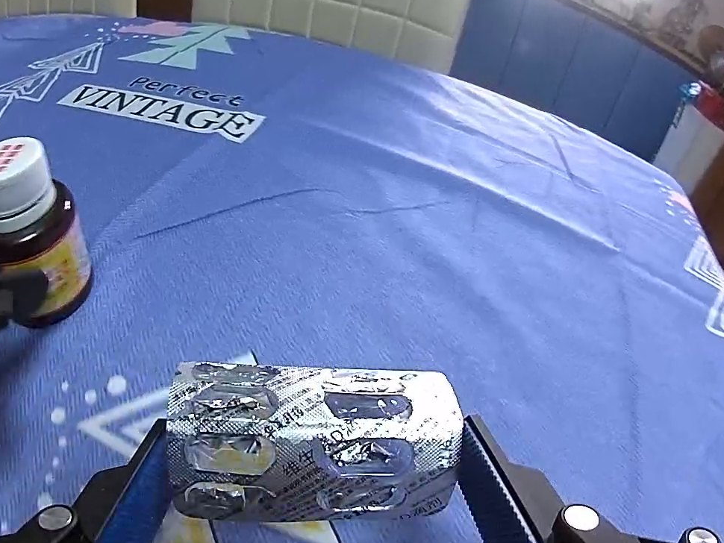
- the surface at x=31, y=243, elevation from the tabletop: 1.6 in
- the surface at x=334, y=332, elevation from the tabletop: 0.0 in
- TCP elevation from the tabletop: 0.9 in
